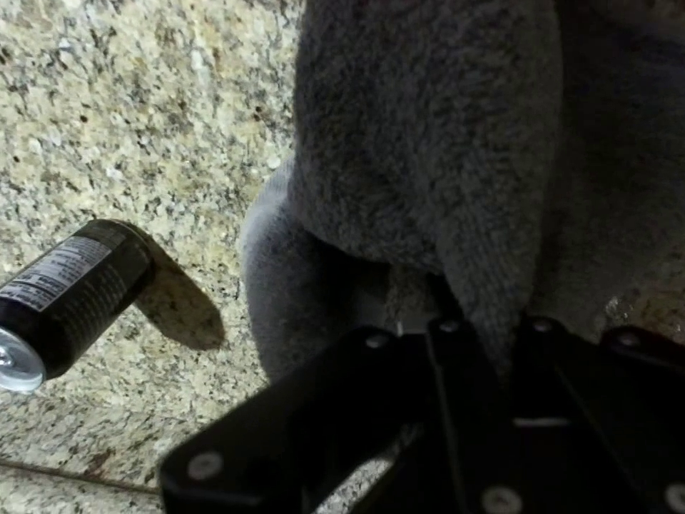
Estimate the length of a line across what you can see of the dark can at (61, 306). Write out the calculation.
True span ≈ 6.3 cm
Opposite edges: (30, 264), (89, 345)
Span in the image = √((89 - 30)² + (345 - 264)²) = 100 px
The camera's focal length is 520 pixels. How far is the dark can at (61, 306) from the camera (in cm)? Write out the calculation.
Depth = focal length · true span / span in the image = 520 · 6.3 / 100 = 32.8 cm
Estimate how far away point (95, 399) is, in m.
0.526
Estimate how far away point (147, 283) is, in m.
0.401
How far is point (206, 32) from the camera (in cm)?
30.4
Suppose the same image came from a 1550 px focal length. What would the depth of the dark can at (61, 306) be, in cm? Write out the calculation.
Depth = focal length · true span / span in the image = 1550 · 6.3 / 100 = 97.7 cm
